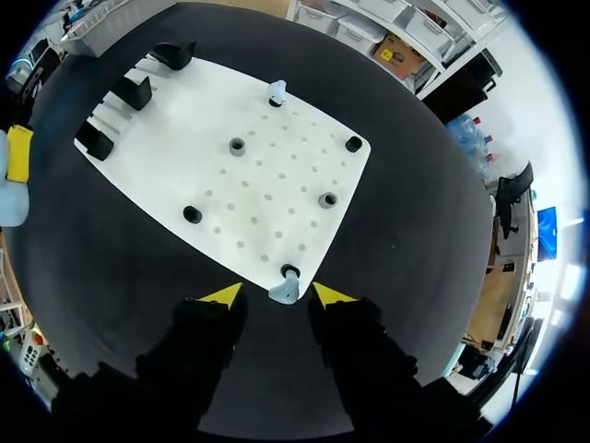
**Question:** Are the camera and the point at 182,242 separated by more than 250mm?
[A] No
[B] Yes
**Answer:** A

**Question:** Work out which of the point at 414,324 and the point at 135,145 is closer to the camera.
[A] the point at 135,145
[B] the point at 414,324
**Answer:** A

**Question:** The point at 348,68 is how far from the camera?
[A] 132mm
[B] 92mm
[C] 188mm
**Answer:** C

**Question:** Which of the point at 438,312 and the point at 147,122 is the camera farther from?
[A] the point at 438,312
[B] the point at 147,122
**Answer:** A

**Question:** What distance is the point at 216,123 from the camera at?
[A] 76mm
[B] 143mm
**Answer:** B

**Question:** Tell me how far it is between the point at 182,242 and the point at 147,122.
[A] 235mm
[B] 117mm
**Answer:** B

